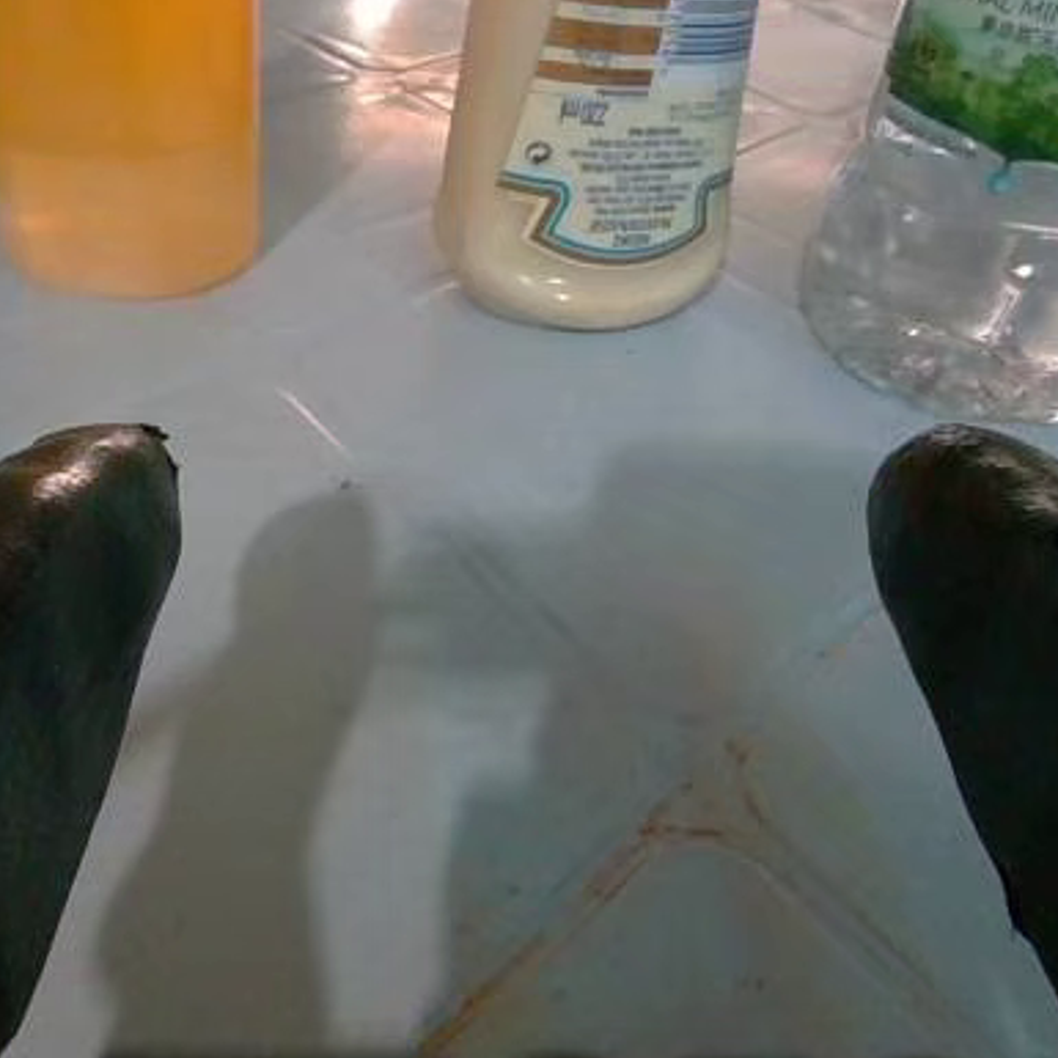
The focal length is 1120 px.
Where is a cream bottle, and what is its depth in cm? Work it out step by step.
Pixel: (630, 39)
Endpoints: (466, 24), (747, 53)
Size in the image = √((747 − 466)² + (53 − 24)²) = 282 px
Actual size ≈ 5.0 cm
Depth = focal length × actual size / size in the image = 1120 × 5.0 / 282 = 19.9 cm
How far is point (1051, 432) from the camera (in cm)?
20.7
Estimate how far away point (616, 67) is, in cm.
18.9
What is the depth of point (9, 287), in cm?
21.8
